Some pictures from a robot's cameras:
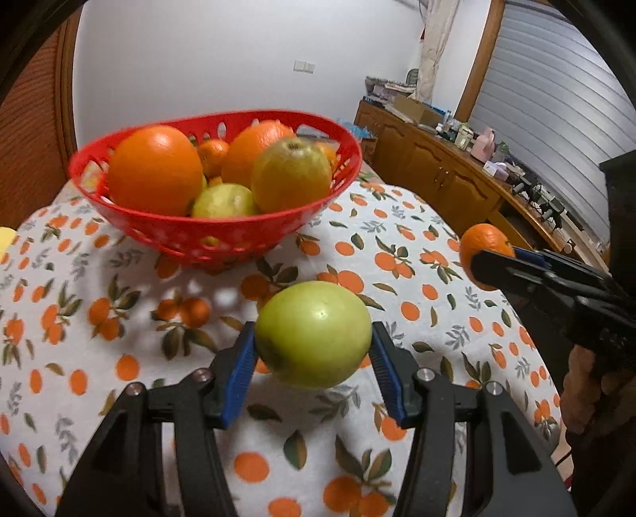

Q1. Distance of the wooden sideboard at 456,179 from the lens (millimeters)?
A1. 1160

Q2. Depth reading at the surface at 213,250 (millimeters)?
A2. 135

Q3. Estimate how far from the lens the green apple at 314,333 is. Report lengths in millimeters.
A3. 88

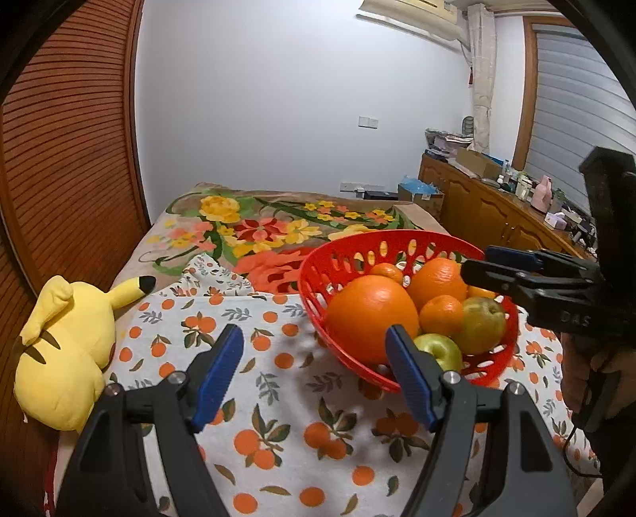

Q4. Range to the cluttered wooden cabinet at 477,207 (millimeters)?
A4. 1396

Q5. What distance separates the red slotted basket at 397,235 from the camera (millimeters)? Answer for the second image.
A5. 318

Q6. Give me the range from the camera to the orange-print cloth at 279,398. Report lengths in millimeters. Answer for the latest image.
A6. 214

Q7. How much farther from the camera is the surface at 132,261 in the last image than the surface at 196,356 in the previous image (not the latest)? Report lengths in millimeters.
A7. 541

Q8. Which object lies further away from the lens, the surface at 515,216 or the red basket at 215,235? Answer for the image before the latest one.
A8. surface at 515,216

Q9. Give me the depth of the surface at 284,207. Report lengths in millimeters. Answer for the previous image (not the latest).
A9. 160

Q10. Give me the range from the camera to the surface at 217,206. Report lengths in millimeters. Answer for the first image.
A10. 163

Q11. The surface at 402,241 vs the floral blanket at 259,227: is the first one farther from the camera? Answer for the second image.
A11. No.

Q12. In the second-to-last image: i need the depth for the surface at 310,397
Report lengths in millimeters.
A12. 142

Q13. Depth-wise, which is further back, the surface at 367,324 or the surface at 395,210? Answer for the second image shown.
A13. surface at 395,210

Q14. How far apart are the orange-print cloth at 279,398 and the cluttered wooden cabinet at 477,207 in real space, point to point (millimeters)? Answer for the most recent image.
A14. 1742

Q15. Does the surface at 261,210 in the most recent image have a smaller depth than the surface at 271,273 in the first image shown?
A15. No.

